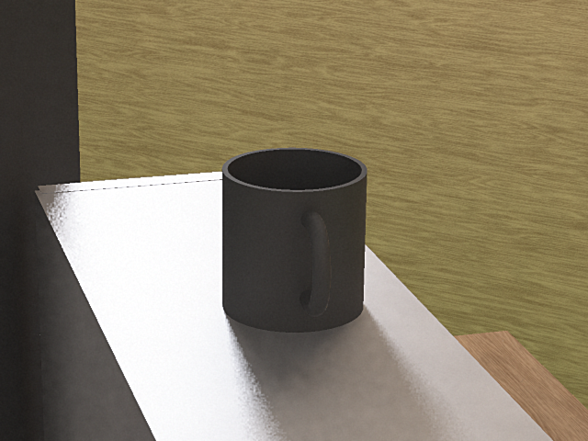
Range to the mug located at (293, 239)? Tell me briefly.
It's 0.95 meters away.
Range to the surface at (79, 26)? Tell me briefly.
It's 3.94 meters away.
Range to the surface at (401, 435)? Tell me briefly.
It's 0.85 meters away.
